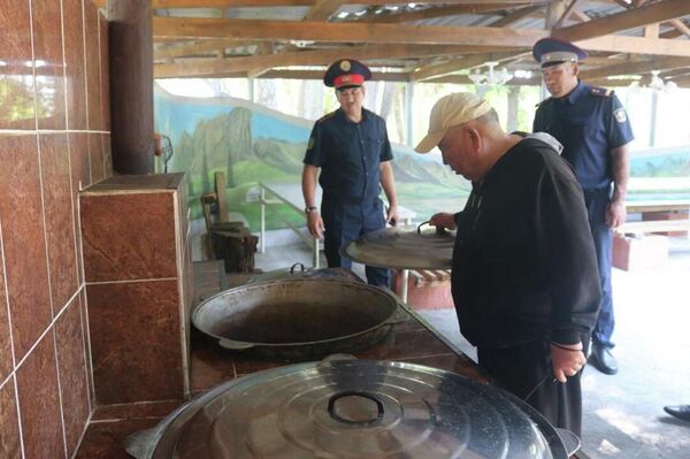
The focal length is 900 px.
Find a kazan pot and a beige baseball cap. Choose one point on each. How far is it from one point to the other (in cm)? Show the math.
Kazan pot: pixel (298, 318), depth: about 315.5 cm
Beige baseball cap: pixel (451, 116), depth: about 289.3 cm
Gap in the image plane: about 84.2 cm
Depth gap = 315.5 - 289.3 = 26.2 cm
Straight-line distance = sqrt(gap in the image plane^2 + depth gap^2) = sqrt(84.2^2 + 26.2^2) = 88.2 cm
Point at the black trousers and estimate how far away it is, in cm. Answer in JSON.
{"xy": [537, 381], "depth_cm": 287.4}
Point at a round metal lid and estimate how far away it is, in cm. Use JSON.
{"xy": [403, 249], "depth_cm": 315.2}
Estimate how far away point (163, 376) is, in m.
2.476
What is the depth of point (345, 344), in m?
2.669
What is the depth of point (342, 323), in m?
3.130
